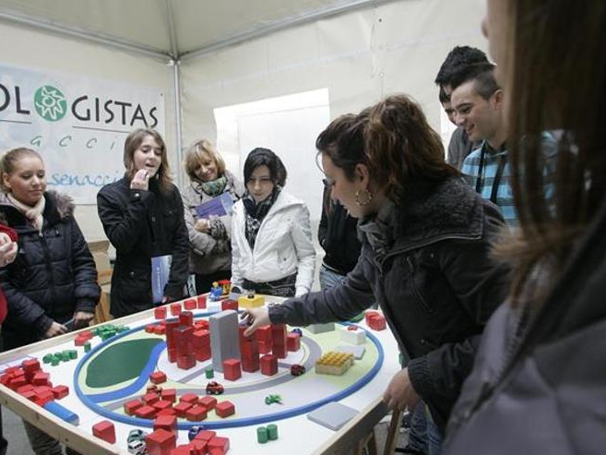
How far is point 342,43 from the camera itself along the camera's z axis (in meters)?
2.97

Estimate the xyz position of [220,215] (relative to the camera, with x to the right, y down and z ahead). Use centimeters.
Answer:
(-46, -7, 245)

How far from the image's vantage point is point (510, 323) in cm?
42

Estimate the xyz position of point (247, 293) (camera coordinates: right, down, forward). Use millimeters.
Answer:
(-267, 314, 2121)

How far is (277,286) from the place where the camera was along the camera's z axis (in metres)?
2.20

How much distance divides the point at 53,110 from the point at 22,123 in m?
0.24

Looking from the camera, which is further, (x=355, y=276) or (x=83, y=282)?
(x=83, y=282)

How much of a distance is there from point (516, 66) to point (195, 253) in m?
2.25

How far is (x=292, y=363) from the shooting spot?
1.32m

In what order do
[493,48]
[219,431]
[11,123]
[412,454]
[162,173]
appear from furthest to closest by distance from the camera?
[11,123], [162,173], [412,454], [219,431], [493,48]

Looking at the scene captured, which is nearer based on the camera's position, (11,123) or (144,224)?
(144,224)

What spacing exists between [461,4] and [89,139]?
2.62 meters

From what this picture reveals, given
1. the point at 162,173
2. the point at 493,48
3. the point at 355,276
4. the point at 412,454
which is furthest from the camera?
the point at 162,173

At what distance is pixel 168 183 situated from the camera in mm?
2188

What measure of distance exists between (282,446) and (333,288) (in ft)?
1.74

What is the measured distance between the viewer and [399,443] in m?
2.07

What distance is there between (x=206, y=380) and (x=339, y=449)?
0.46m

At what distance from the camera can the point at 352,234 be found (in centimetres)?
221

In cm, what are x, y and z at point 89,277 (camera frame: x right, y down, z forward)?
(-93, 22, 191)

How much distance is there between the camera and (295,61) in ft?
10.5

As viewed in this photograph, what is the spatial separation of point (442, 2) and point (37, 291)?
257 cm

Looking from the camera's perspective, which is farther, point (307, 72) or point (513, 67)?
point (307, 72)

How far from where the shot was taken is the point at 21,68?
111 inches
